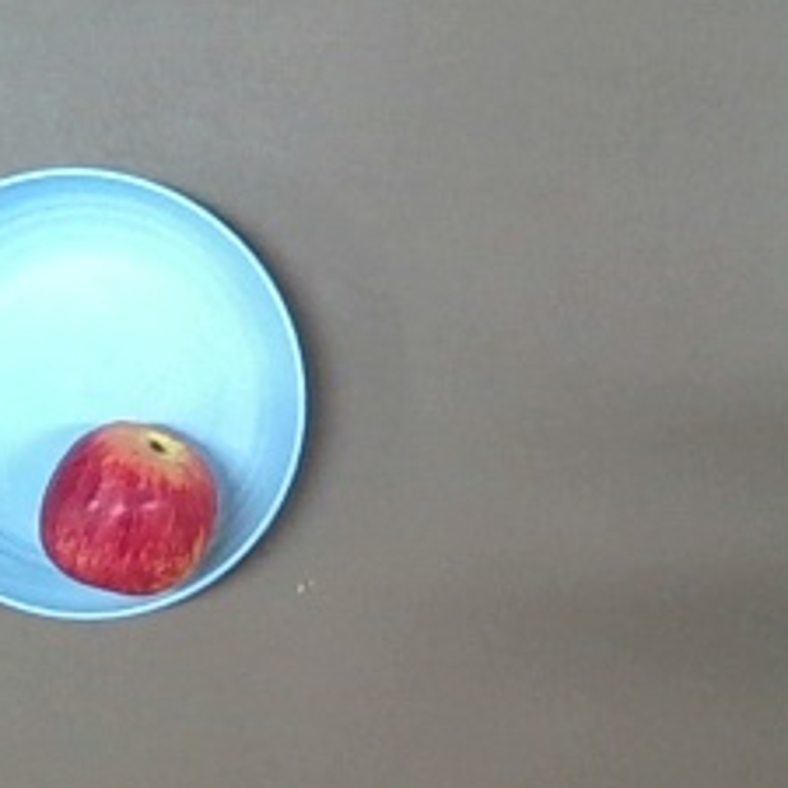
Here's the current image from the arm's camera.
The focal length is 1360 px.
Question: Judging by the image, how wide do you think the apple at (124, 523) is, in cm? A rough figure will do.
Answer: About 7 centimeters.

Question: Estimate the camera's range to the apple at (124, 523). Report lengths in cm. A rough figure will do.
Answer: About 56 centimeters.

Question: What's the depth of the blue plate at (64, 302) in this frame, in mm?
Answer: About 606 millimeters.

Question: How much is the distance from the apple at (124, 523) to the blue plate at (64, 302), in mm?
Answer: About 113 millimeters.

